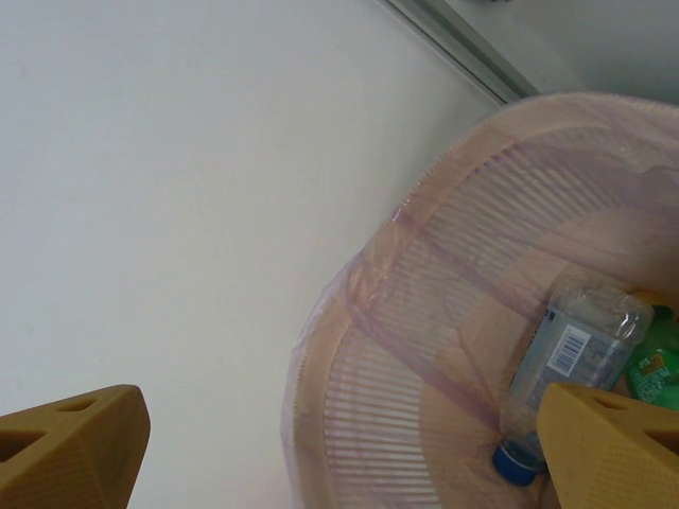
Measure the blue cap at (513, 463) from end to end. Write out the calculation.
Actual size: about 3.5 cm
Edge pixels: (495, 451), (535, 477)
Size in the image = sqrt((535 - 495)^2 + (477 - 451)^2) = 48 px
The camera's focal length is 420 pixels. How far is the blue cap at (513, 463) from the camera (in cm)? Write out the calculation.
Depth = focal length * actual size / size in the image = 420 * 3.5 / 48 = 30.6 cm
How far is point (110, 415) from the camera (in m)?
0.081
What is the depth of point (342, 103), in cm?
47.4
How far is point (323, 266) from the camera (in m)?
0.544
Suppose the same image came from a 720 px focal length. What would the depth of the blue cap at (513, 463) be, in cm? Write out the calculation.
Depth = focal length * actual size / size in the image = 720 * 3.5 / 48 = 52.5 cm
